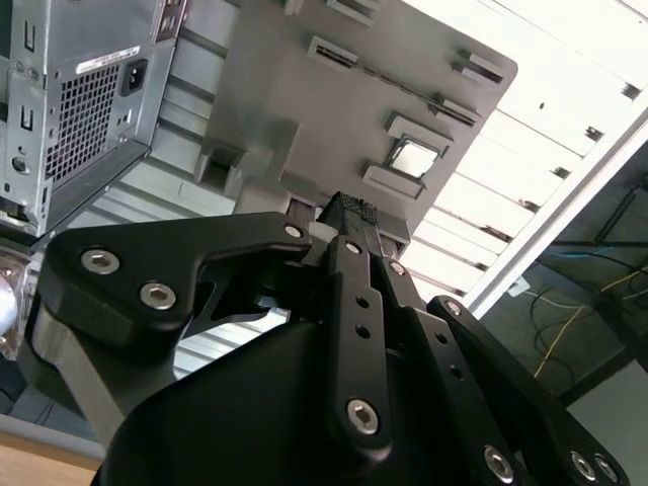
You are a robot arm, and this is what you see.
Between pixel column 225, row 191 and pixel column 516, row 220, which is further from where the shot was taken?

Pixel column 516, row 220.

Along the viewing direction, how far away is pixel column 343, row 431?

Roughly 6.1 cm.

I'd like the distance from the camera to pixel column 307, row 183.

Roughly 37.0 cm.

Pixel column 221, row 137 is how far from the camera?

Roughly 35.7 cm.

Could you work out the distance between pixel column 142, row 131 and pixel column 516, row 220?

Roughly 36.2 cm.

